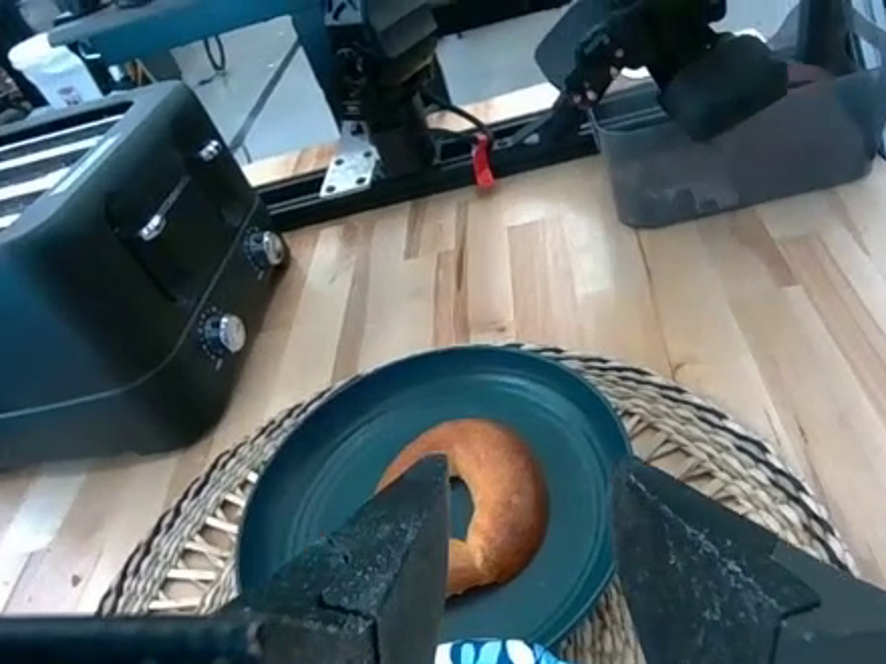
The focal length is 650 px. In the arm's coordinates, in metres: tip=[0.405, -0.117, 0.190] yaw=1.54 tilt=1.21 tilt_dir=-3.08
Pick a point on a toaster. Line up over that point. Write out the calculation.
Toaster: pixel (47, 290)
Going straight down, the gripper lands: below the picture
Error right in the picture: about -0.266 m
Error up in the picture: about 0.226 m
Picture right, in the arm's axes = (cos(yaw), sin(yaw)) = (cos(1.54), sin(1.54)) = (0.031, 1.000)
Picture up, in the arm's axes = (-sin(yaw), cos(yaw)) = (-1.000, 0.031)
Move = error right * picture right + error up * picture up = -0.266 * (0.031, 1.000) + 0.226 * (-1.000, 0.031) = (-0.234, -0.259) m
Target = tip + move = (0.405, -0.117) + (-0.234, -0.259) = (0.171, -0.376) m
Distance to move = sqrt((-0.234)^2 + (-0.259)^2) = 0.349 m
Lined up already (within 0.02 m)? 0.349 >= 0.02, so no
